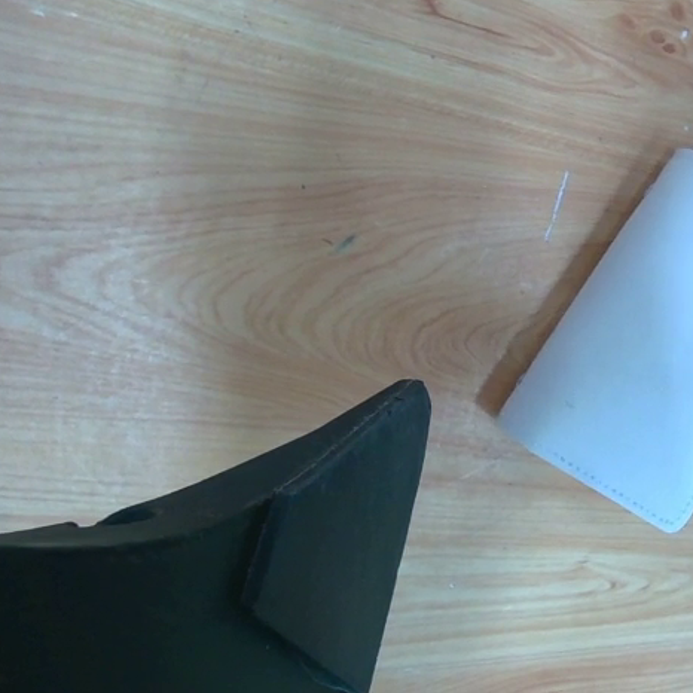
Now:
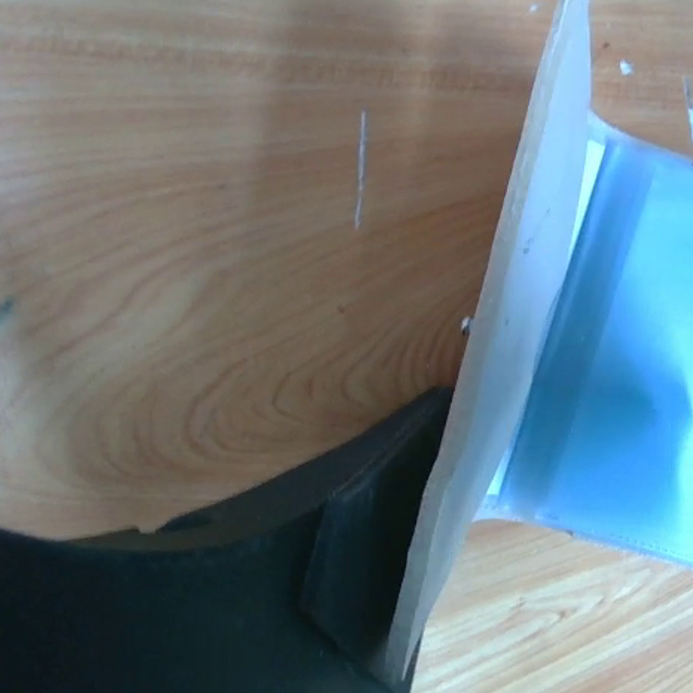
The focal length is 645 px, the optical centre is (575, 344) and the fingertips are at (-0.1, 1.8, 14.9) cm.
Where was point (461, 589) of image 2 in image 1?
[544, 529]
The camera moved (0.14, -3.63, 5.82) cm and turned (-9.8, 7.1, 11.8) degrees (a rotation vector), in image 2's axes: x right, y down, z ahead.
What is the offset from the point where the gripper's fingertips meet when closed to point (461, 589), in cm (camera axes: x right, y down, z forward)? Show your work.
Match in image 1: (544, 529)
Lens distortion: small
With the camera's turn undone = (544, 529) rotated by (9.8, -7.1, -11.8) degrees = (492, 426)
Shift in y = 426 - 589 = -163 px
Pixels from centre = 426 - 344 = 82 px
Depth = (focal length × move down - pixels from centre × move ahead) / shift = (645 × (-3.63) - 82 × 5.82) / (-163) = (-2341.35 - 477.24) / (-163) = -2818.59 / (-163) = 17.3 cm
Right of the camera = (x - centre x) × depth / focal length = (461 - 575) × 17.3 / 645 = -3.1 cm
Down from the camera = (y - centre y) × depth / focal length = (589 - 344) × 17.3 / 645 = 6.6 cm
Offset = (right, down, depth) - fingertips = (-3.1, 6.6, 17.3) - (-0.1, 1.8, 14.9) = (-3.0, 4.8, 2.4) cm
Between the fingers? no
